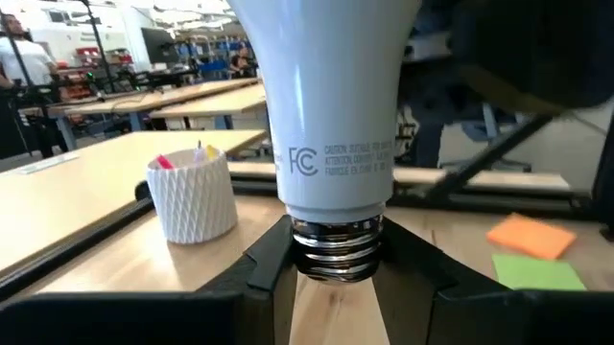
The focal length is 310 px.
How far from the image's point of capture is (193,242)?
0.463 m

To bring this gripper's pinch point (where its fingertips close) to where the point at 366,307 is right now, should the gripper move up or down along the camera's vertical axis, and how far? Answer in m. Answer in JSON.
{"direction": "down", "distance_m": 0.120}

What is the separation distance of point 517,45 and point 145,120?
106.85 inches

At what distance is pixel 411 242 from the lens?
0.264 ft

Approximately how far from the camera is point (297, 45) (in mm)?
72

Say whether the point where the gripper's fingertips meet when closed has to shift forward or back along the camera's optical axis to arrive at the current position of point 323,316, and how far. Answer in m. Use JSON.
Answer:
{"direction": "forward", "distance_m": 0.209}

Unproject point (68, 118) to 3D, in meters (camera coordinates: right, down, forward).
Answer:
(-2.266, -0.532, 2.895)

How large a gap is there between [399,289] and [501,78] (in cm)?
7.6

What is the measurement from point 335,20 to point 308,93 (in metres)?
0.017

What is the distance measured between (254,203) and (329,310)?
299 mm

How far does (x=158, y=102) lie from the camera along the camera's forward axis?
2.272 meters

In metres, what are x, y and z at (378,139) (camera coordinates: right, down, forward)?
(0.018, -0.009, 0.081)

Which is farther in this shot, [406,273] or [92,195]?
[92,195]

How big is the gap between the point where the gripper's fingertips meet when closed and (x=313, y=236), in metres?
0.024

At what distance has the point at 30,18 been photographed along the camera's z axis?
3.698 metres

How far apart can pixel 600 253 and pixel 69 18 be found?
17.659ft

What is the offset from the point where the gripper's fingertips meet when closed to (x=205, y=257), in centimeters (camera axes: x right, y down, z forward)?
(-15.6, 9.8, 32.8)

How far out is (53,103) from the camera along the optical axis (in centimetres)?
290.3

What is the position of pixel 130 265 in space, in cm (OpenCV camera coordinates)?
(-25.2, 12.9, 43.7)

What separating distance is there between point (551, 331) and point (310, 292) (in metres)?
0.337

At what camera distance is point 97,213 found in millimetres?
653

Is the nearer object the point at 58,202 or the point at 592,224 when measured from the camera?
the point at 592,224

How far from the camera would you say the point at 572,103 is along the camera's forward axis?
106 mm

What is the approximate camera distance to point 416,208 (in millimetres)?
500

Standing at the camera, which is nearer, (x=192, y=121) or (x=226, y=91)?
(x=192, y=121)

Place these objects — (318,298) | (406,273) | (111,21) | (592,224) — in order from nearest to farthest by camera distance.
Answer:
(406,273) < (318,298) < (592,224) < (111,21)

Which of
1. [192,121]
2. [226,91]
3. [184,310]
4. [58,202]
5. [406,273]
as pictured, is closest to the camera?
[184,310]
